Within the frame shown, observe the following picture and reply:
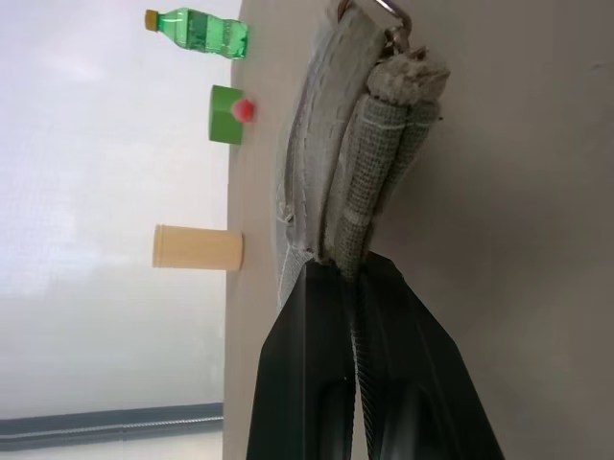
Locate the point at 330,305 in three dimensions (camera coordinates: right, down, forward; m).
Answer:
(0.004, 0.013, 0.069)

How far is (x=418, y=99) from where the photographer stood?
62 millimetres

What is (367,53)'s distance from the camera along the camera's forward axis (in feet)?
0.220

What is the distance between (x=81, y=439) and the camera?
26.42 inches

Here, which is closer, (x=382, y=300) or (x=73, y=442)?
(x=382, y=300)

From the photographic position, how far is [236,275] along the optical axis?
22.04 inches

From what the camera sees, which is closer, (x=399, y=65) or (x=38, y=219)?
(x=399, y=65)

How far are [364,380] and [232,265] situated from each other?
47.2 centimetres

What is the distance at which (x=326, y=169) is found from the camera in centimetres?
7.7

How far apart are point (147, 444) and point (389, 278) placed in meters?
0.792

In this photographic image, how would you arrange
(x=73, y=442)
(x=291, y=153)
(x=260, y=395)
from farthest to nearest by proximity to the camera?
(x=73, y=442)
(x=291, y=153)
(x=260, y=395)

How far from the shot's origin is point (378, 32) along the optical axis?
0.220ft

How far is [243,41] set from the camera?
2.059 feet

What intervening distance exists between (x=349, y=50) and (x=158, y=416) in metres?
0.790

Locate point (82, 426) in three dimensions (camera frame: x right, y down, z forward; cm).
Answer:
(-40.8, 35.6, 68.3)

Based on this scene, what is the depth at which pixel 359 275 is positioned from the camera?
0.080 meters

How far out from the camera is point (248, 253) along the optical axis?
47.5cm

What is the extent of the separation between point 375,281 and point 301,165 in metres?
0.030

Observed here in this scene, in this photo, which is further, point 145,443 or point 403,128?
point 145,443

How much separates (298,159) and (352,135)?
0.063ft

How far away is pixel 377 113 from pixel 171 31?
64.6 centimetres

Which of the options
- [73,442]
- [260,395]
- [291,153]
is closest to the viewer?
[260,395]

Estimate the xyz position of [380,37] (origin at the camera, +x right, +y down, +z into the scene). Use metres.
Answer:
(0.013, -0.035, 0.067)
